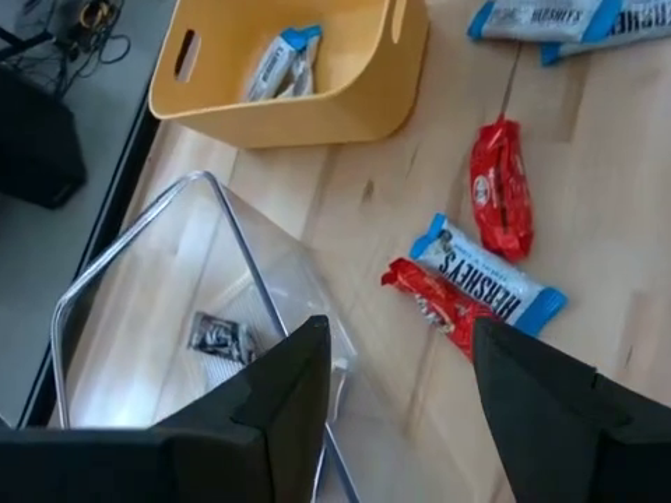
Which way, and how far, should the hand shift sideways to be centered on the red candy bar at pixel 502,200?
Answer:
Right 0.070 meters.
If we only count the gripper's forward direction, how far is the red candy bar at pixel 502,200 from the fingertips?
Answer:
0.158 meters.
